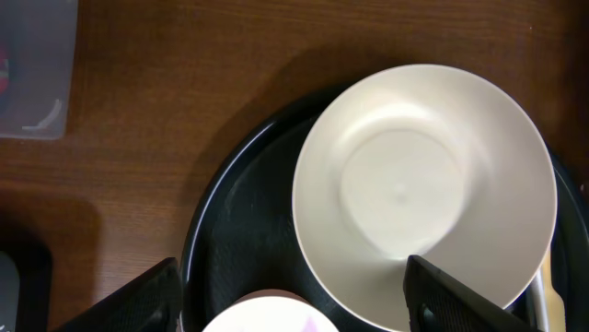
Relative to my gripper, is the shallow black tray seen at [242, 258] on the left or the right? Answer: left
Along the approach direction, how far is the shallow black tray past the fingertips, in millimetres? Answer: 130
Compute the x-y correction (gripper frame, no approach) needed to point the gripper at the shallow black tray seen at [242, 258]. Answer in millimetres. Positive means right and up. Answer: [-46, -116]
